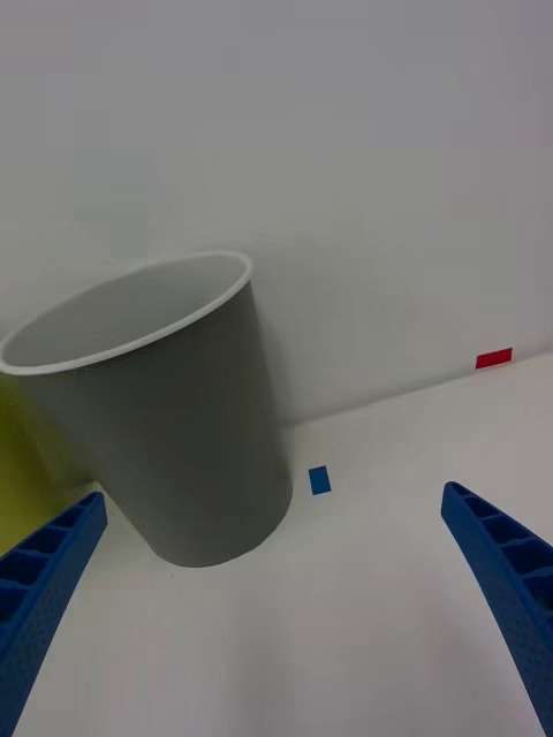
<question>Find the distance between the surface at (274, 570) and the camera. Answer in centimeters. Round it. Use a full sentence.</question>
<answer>The distance from the camera to the surface at (274, 570) is 38 cm.</answer>
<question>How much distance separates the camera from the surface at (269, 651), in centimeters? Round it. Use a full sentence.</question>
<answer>The distance between the lens and the surface at (269, 651) is 32 cm.</answer>
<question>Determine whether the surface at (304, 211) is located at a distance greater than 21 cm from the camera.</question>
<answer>yes</answer>
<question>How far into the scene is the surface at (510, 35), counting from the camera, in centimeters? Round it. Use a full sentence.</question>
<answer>Measured from the camera, the surface at (510, 35) is 38 cm away.</answer>
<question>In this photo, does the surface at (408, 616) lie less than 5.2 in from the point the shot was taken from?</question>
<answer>no</answer>
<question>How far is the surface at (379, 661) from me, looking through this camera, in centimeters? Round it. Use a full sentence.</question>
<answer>The estimated depth of the surface at (379, 661) from the camera is 30 cm.</answer>
